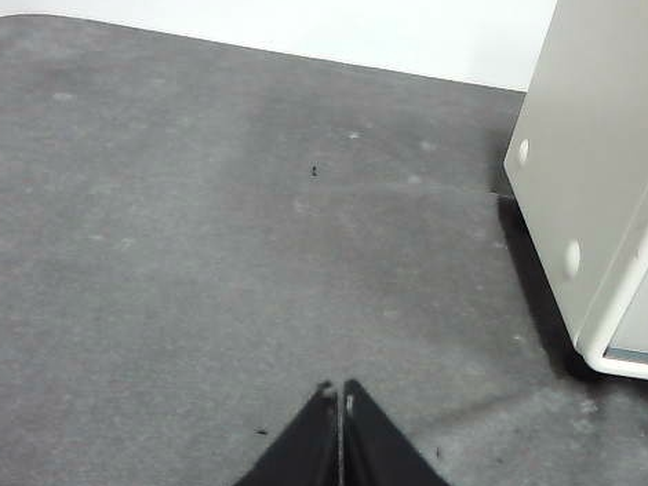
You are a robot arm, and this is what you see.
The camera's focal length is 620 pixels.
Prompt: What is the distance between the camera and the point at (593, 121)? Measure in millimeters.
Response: 299 mm.

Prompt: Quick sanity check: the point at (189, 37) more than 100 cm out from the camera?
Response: No.

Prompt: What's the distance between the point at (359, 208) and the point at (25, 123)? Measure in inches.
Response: 9.7 in.

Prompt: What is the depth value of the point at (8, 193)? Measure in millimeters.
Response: 378 mm.

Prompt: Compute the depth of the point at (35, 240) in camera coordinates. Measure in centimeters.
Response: 34.2 cm.

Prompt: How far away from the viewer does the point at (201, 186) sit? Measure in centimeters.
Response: 41.6 cm.

